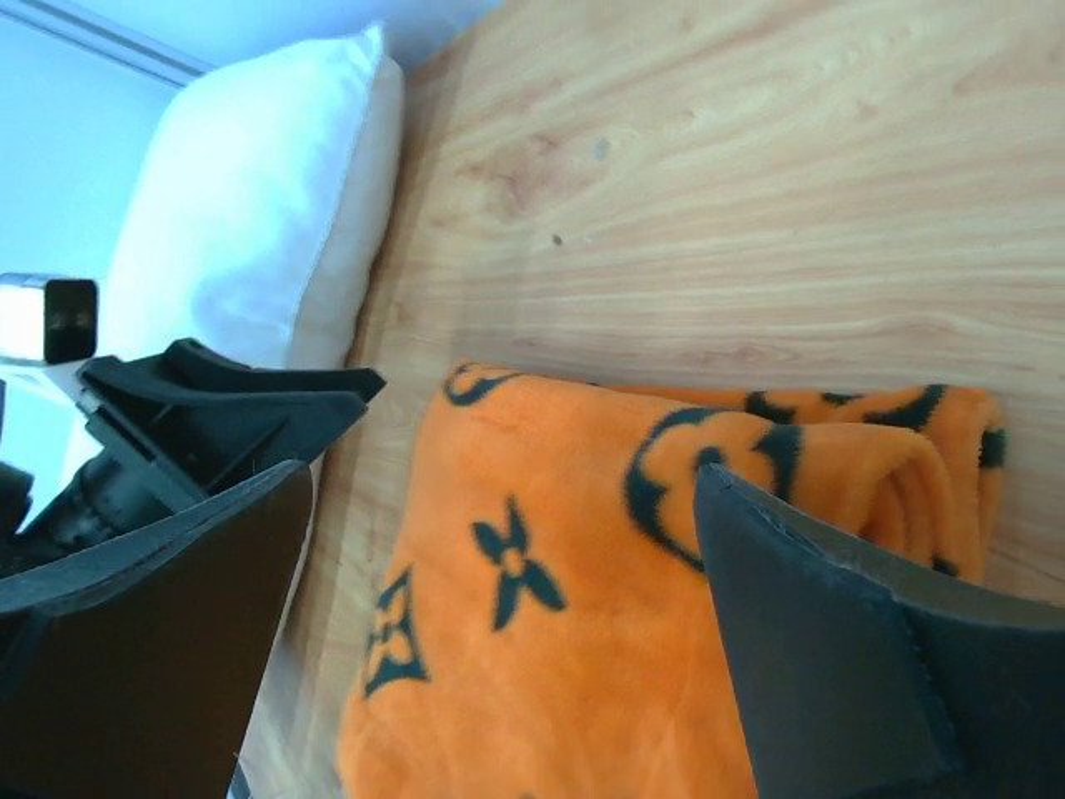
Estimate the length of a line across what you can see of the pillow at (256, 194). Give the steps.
Physical size ≈ 21.8 cm
Endpoints: (146, 161), (384, 233)
Size in pixels = √((384 − 146)² + (233 − 161)²) = 249 px
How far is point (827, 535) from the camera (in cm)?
10.0
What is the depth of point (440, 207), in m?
0.51
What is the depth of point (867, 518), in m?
0.15
